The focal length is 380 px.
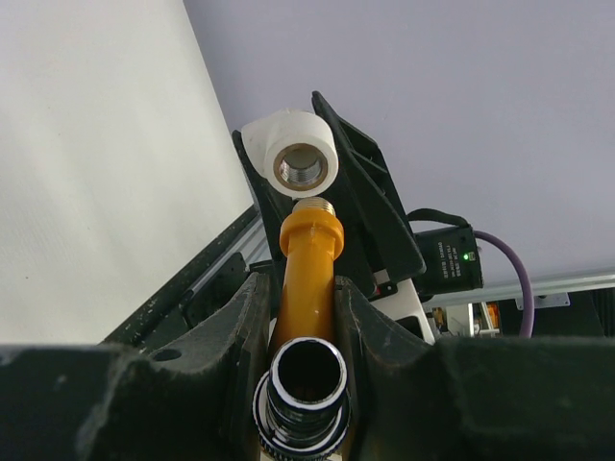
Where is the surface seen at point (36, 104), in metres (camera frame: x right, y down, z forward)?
(-0.283, -0.134, 0.388)

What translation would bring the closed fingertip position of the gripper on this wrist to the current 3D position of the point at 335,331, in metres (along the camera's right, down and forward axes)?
(0.012, 0.012, -0.034)

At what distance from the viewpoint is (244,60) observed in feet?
2.52

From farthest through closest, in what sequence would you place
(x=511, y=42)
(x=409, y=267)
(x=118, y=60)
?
(x=511, y=42), (x=118, y=60), (x=409, y=267)

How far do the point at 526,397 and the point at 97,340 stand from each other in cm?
46.2

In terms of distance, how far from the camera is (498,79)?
676 mm

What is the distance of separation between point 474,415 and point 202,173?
667 millimetres

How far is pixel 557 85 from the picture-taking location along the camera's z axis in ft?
2.16

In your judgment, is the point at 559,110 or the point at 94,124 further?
the point at 559,110

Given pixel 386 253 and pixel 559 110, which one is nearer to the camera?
pixel 386 253

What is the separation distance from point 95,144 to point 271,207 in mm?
333

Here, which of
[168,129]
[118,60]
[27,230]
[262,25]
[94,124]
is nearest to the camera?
[27,230]

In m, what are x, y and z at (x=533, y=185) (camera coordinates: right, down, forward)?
(0.441, -0.092, 0.732)

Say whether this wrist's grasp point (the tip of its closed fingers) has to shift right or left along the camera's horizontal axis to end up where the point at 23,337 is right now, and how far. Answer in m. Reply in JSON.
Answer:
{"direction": "left", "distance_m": 0.254}

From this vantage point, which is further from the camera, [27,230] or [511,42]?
[511,42]

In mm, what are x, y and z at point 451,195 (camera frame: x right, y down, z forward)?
(295, -77, 778)

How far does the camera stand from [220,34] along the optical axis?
75.9 cm

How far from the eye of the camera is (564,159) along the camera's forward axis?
2.302 ft

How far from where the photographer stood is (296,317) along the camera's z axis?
118mm

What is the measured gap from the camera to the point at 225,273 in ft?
2.13

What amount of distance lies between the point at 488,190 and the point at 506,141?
100 mm

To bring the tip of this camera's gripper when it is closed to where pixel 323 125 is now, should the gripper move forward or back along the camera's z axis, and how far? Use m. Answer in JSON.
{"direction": "forward", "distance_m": 0.050}

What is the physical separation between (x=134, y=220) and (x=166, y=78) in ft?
0.86

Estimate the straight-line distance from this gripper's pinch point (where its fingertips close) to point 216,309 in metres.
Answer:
0.49

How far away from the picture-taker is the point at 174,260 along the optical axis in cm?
55.0

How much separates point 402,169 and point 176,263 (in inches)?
19.04

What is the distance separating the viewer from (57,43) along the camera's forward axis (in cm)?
42.4
